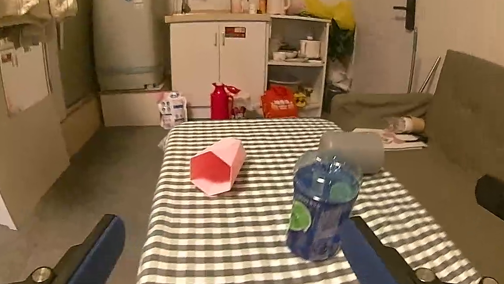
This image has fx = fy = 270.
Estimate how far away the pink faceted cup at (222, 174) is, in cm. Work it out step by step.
Physical size ~ 7.1 cm
Edges: (208, 146), (230, 190)
Size in pixels = sqrt((230 - 208)**2 + (190 - 146)**2) = 49 px
Depth = focal length * physical size / size in pixels = 270 * 7.1 / 49 = 39.1 cm
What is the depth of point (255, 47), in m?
1.879
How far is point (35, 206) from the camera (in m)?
1.050
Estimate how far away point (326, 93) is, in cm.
222.1
